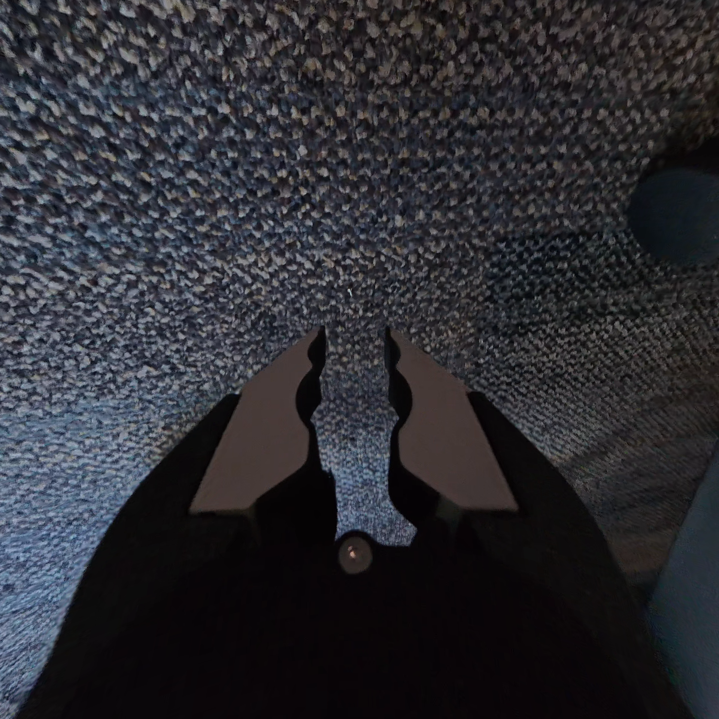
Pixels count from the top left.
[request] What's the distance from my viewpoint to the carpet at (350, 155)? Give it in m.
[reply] 0.150
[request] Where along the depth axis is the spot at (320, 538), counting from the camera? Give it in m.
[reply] 0.266
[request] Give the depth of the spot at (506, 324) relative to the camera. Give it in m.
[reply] 0.226
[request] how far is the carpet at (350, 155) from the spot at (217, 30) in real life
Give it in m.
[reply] 0.067
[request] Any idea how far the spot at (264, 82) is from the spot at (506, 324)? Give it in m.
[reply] 0.202
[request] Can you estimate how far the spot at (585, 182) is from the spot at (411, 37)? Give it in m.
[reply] 0.130
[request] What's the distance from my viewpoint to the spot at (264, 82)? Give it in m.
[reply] 0.130
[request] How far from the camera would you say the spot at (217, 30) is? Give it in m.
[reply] 0.119
